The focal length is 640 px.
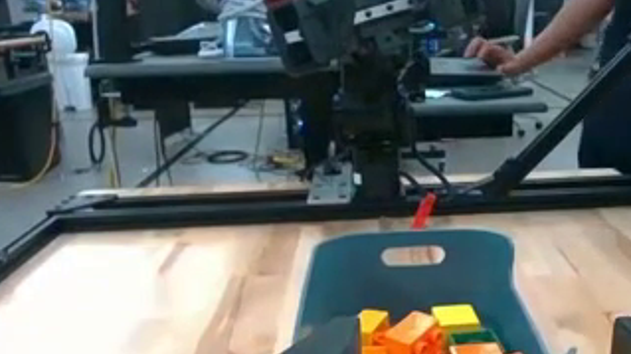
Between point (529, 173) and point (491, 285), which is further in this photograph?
point (529, 173)

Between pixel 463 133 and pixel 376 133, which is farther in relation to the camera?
pixel 463 133

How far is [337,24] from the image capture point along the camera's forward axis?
0.549 m

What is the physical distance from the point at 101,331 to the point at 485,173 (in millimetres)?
589

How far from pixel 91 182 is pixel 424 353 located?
14.257 ft

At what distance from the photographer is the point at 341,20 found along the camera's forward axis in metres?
0.546

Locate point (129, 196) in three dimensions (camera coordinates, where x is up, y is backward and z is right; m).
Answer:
(-0.027, -0.852, -0.226)

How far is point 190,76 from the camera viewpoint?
1156mm

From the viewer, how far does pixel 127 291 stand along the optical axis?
2.009 ft

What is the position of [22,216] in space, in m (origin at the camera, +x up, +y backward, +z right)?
(-0.228, -3.812, -1.565)

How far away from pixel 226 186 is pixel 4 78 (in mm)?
4795

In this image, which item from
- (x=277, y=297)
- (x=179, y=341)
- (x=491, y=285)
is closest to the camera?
(x=491, y=285)

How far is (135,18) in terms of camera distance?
50.98 inches

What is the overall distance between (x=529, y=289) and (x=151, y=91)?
825 mm

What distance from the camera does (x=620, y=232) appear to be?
65.0cm

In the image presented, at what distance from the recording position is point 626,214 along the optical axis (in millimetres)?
703

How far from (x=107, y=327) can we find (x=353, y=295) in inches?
8.15

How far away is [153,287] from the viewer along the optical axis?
0.613 metres

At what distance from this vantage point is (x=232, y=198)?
2.714ft

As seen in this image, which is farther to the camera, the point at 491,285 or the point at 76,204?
the point at 76,204

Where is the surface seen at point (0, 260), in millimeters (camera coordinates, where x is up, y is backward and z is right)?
(-81, -660, -292)

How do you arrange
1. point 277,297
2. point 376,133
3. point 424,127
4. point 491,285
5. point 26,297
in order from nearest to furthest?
1. point 491,285
2. point 277,297
3. point 26,297
4. point 376,133
5. point 424,127
